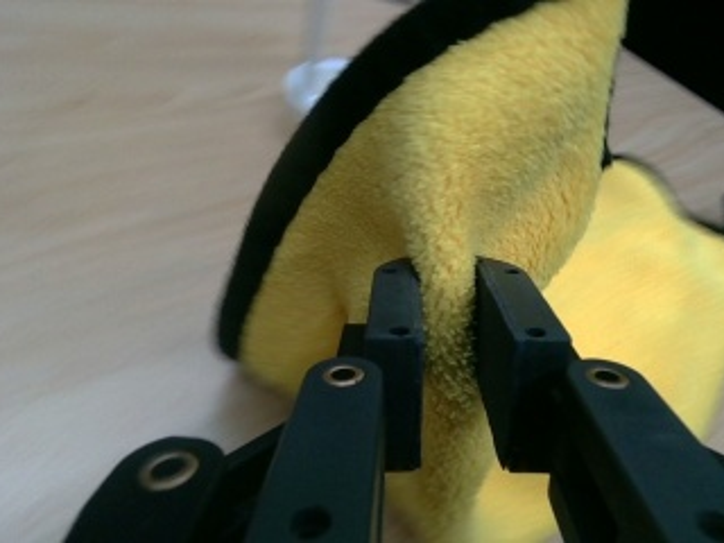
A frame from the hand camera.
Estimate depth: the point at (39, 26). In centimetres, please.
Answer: Around 30.3 centimetres.
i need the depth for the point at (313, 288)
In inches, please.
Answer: Around 5.1 inches.
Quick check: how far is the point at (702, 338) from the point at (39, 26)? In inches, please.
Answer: Around 16.2 inches.
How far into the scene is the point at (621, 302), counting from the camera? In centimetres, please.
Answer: Around 24.4 centimetres.
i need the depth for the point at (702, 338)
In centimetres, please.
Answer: Around 23.8 centimetres.
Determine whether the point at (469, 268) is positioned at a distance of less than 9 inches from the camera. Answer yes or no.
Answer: Yes.
